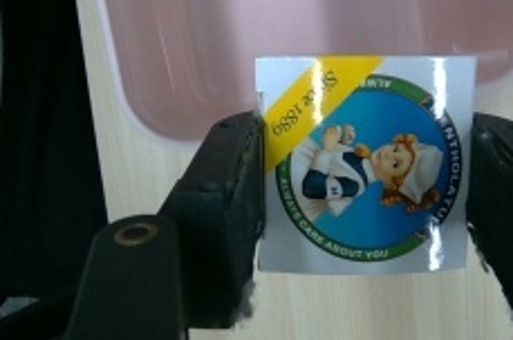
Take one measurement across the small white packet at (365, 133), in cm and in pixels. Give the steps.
Real span: about 4.6 cm
Edges: (365, 57), (365, 274)
Apparent span = 274 - 57 = 217 px
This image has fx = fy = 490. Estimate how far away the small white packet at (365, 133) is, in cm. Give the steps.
Depth = focal length * real span / apparent span = 490 * 4.6 / 217 = 10.4 cm
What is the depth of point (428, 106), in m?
0.099
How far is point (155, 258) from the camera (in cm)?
6.4
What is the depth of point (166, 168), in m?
0.300
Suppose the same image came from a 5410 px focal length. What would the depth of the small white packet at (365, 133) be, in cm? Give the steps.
Depth = focal length * real span / apparent span = 5410 * 4.6 / 217 = 114.7 cm
